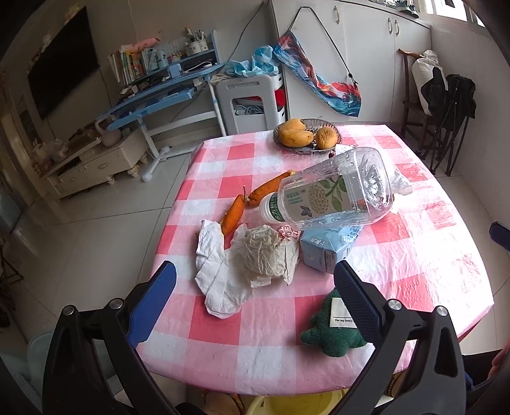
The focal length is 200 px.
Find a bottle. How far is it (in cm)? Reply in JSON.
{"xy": [344, 191], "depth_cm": 14.8}
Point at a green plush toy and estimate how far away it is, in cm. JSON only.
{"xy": [335, 340], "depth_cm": 14.8}
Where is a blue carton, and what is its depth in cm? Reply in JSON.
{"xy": [323, 247], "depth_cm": 20.0}
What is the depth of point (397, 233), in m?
0.239
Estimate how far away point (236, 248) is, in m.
0.264
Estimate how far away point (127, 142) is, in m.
1.327
